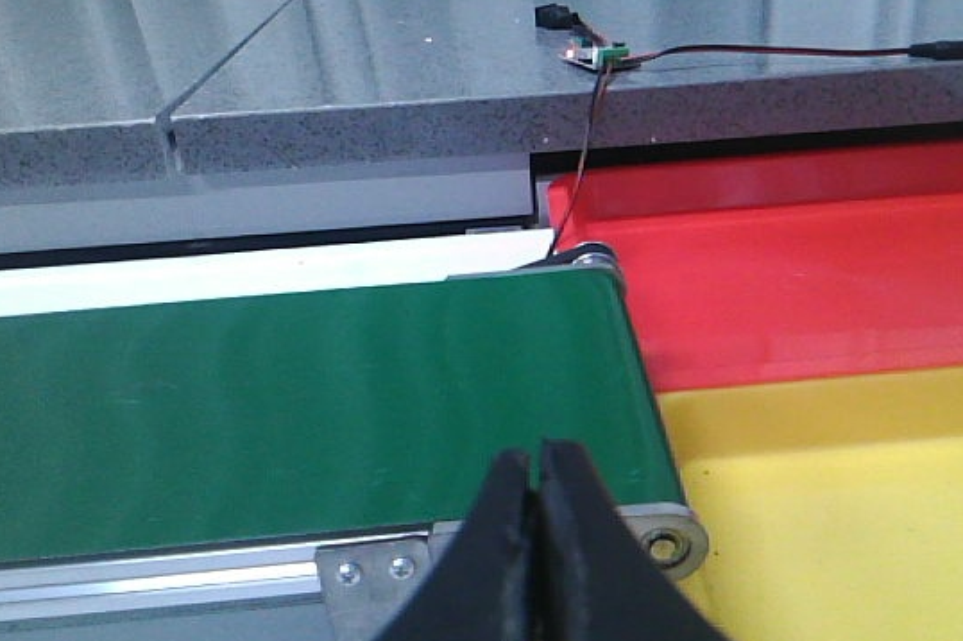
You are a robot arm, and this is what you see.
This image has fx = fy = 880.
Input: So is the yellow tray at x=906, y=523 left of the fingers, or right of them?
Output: right
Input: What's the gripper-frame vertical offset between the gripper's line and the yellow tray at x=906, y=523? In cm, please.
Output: down 13.6 centimetres
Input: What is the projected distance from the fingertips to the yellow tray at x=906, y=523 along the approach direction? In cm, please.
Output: approximately 18.7 centimetres
